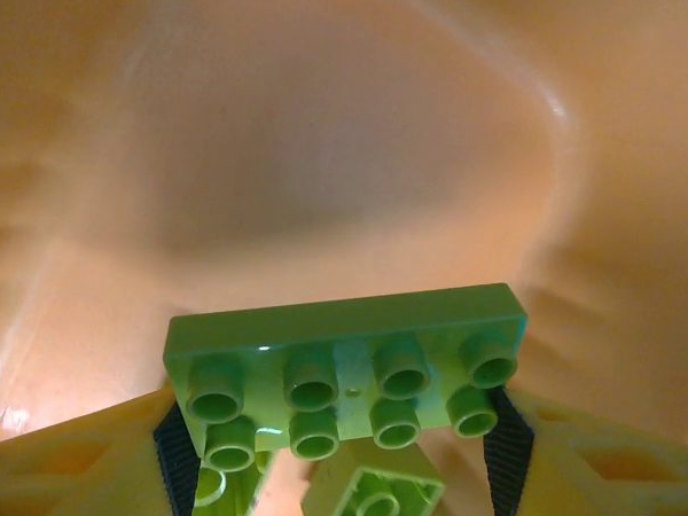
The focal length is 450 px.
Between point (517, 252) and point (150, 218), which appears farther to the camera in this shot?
point (517, 252)

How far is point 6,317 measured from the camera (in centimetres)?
10.8

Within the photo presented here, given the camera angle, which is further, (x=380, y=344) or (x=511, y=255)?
(x=511, y=255)

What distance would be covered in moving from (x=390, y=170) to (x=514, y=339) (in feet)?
0.208

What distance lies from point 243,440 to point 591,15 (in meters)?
0.124

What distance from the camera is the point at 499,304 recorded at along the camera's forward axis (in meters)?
0.080

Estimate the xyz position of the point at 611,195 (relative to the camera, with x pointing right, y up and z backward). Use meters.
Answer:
(0.080, 0.019, -0.133)

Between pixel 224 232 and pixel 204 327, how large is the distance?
0.047 metres

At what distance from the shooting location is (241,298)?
12.5cm

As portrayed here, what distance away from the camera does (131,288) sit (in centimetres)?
11.6

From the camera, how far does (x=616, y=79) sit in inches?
4.63

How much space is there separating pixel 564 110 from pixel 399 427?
10.5 cm

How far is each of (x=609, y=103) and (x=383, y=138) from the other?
64 mm

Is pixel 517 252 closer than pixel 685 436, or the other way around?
pixel 685 436

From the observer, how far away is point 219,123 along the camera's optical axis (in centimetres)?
11.1

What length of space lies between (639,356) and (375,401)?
0.078 metres

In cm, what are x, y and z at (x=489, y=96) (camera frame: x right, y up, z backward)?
(4.2, 4.7, -12.8)

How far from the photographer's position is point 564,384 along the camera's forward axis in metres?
0.130

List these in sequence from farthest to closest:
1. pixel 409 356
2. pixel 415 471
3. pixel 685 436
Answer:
pixel 415 471 → pixel 685 436 → pixel 409 356

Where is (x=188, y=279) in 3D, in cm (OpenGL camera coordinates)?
(-4.2, -0.6, -11.9)

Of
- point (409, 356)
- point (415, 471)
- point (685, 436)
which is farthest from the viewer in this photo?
point (415, 471)

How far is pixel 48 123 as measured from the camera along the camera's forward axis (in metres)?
0.093

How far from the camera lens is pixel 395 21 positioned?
0.376 feet
